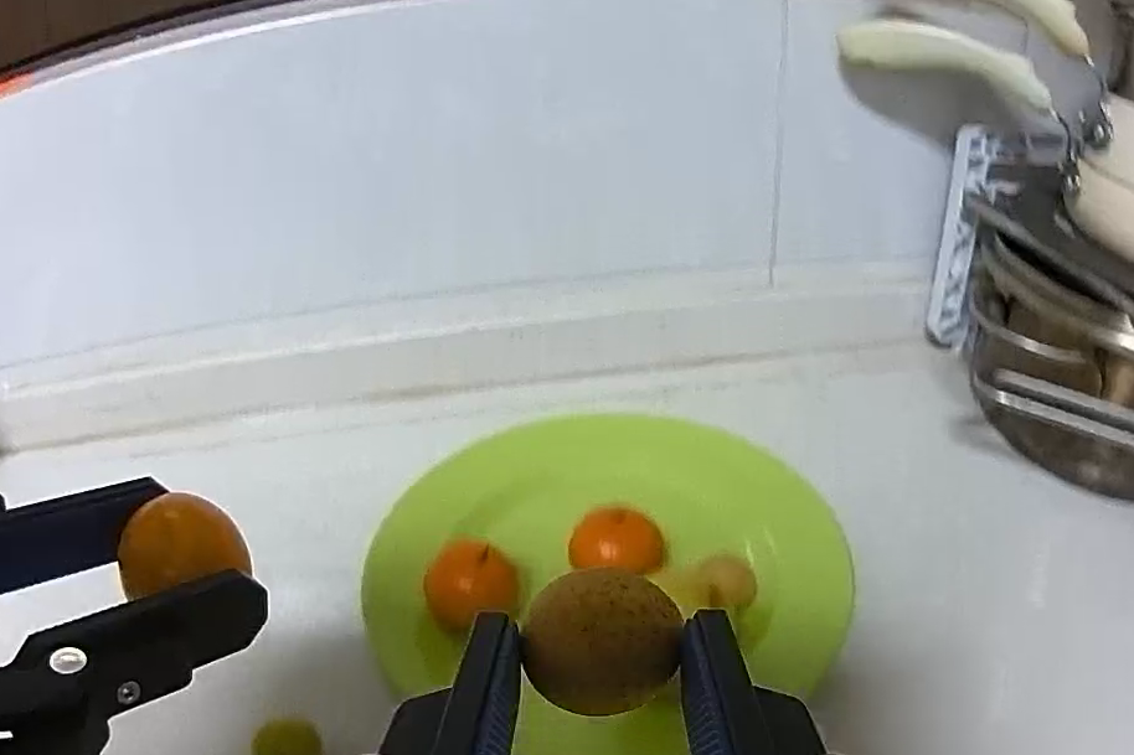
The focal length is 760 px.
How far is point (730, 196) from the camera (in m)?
0.465
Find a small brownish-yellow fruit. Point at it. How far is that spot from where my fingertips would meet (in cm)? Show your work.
Where the fingertips would meet: pixel (605, 634), depth ≈ 12.9 cm
Small brownish-yellow fruit: pixel (604, 634), depth ≈ 11.8 cm
Ahead = object depth - fingertip depth = 11.8 - 12.9 = -1.1 cm
Right of the fingertips ≈ 0.0 cm
Down from the fingertips ≈ -0.3 cm
Distance = sqrt(ahead^2 + right^2 + down^2) = sqrt((-1.1)^2 + 0.0^2 + (-0.3)^2) = 1.1 cm
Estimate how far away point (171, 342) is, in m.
0.450
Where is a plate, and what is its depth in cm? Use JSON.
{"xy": [522, 489], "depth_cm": 39.5}
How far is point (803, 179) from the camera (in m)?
0.465
